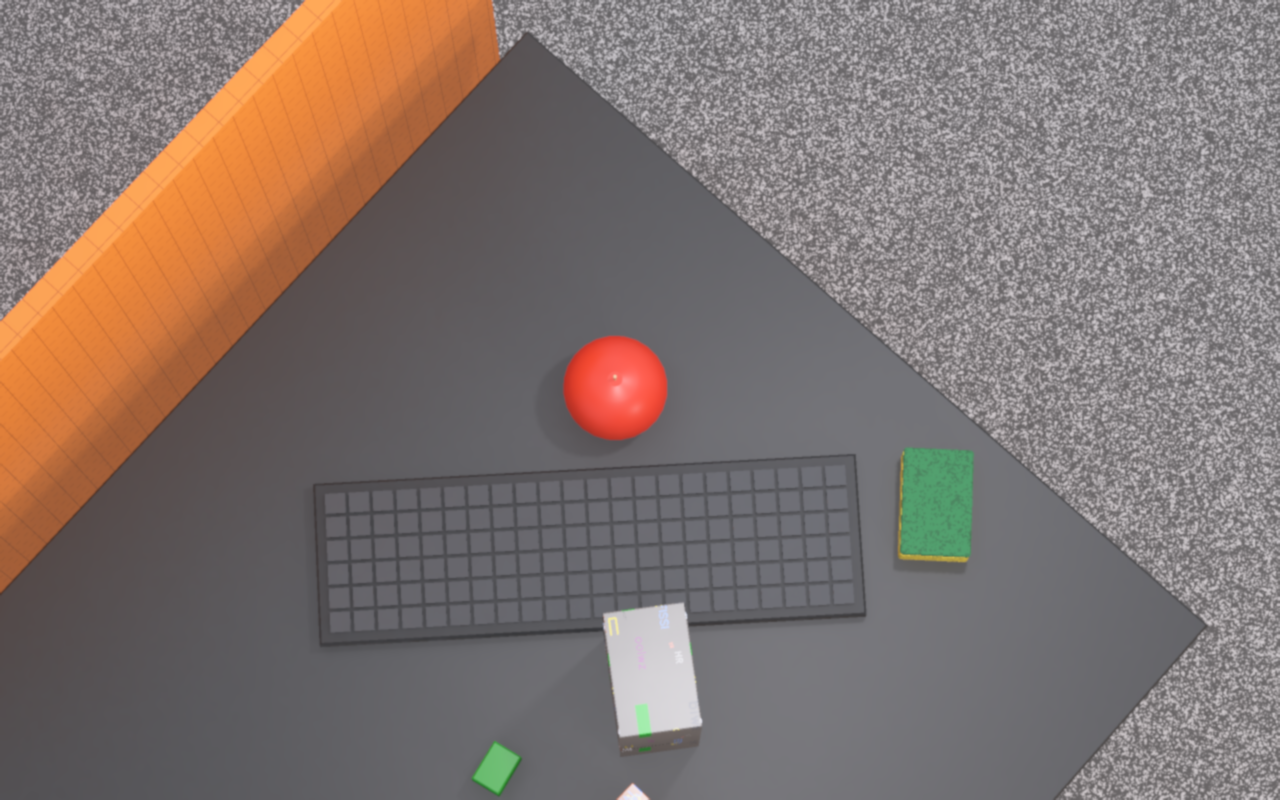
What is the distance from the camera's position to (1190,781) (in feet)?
11.983

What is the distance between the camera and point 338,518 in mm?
2963

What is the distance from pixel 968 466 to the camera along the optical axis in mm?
2957

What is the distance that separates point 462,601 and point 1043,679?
0.465 m

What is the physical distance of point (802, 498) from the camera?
2.970 metres

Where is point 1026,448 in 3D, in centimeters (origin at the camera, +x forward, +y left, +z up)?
(371.2, -38.5, -4.8)

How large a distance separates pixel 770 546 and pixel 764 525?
0.017 metres

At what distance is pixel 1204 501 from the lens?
3.703m

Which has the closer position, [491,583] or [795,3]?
[491,583]

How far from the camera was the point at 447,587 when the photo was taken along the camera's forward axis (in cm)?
295.6

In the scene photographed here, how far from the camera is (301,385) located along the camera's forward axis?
300.0cm

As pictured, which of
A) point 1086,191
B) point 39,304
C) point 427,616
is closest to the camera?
point 39,304

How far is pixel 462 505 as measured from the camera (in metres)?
2.965

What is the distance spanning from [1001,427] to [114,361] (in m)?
1.087

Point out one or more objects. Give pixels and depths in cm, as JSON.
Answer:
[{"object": "box", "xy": [652, 679], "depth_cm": 279.0}, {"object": "sponge", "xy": [935, 504], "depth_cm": 295.1}]

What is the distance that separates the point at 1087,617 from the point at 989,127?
3.024 feet

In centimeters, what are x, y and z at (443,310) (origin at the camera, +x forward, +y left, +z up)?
(301.1, 15.9, 7.2)

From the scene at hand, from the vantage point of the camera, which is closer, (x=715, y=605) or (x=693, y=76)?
(x=715, y=605)
